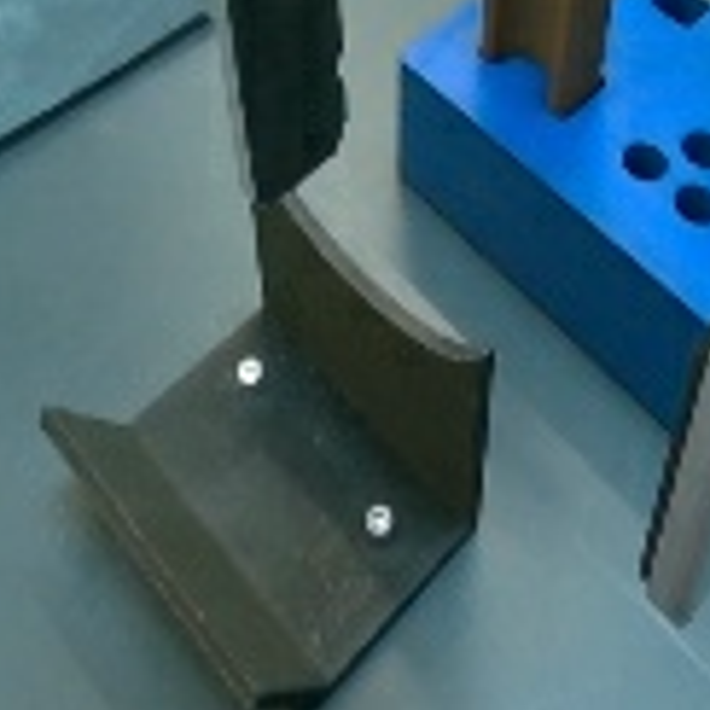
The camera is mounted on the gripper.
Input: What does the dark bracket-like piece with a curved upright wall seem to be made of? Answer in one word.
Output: Metal
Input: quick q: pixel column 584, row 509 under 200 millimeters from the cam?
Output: No.
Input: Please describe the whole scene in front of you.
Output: A dark bracket with a curved upright wall and a slanted lip sits on a grey-blue surface, with two shiny screw-like heads on its floor. Behind it to the right is a blue block with round holes and a brown piece standing on it. Dark and grey parts, possibly your gripper's fingers, reach in from the top and the right edge.
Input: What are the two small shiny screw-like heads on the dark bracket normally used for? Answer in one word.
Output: Fastening
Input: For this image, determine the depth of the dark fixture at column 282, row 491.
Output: 345 millimeters.
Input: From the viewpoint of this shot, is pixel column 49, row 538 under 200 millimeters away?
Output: No.
